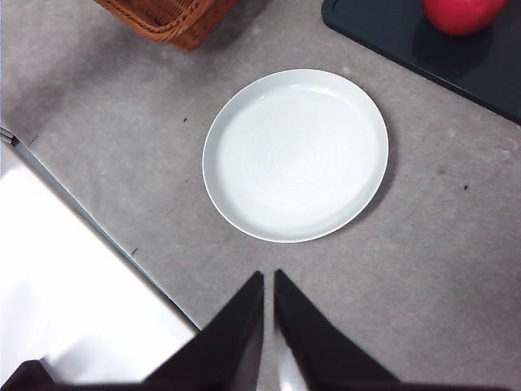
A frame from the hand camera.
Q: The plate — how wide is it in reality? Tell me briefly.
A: About 18.6 cm, judging by the image.
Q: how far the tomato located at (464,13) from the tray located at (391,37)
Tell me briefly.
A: Roughly 7.6 cm.
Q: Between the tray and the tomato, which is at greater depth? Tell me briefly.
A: It's the tray.
